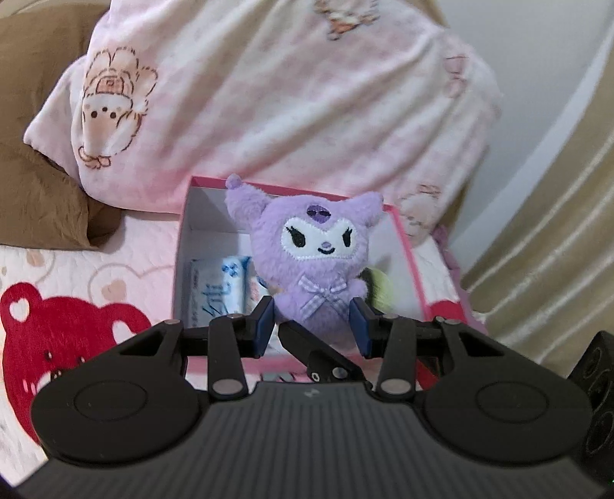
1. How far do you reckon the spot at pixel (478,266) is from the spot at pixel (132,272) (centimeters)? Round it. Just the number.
83
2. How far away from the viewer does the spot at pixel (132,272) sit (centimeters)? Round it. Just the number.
32
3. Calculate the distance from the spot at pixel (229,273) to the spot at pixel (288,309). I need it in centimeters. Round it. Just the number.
20
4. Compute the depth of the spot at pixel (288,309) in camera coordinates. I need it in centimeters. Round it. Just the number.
16
